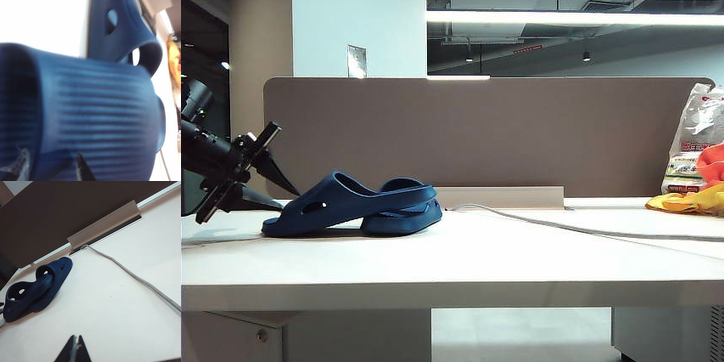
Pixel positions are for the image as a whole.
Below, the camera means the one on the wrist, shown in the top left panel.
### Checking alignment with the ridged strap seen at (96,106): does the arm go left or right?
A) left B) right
B

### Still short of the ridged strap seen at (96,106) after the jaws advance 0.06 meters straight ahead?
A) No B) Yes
A

